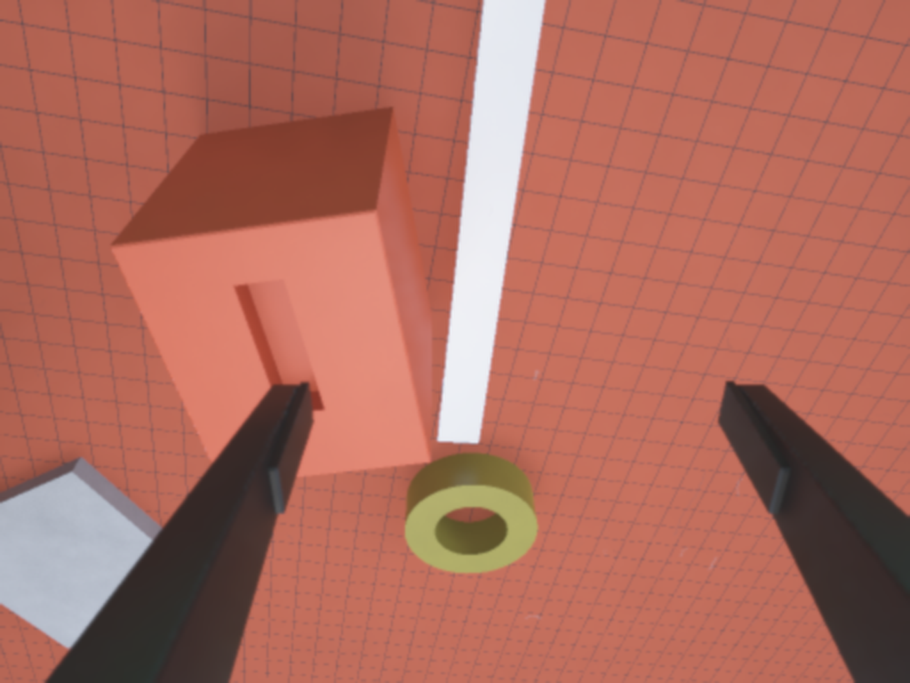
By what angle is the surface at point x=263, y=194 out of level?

90 deg

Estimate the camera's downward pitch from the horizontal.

55 deg

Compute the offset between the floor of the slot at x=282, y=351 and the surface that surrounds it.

0.9 centimetres

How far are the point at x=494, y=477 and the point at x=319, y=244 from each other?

16.3 centimetres

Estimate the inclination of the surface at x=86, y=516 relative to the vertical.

90 deg

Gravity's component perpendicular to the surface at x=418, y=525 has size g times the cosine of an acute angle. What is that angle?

1 deg

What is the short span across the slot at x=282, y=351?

1.2 centimetres

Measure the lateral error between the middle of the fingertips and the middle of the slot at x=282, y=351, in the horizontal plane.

5.8 centimetres

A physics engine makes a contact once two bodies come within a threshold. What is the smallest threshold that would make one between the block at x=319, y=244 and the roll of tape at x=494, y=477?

7.1 centimetres

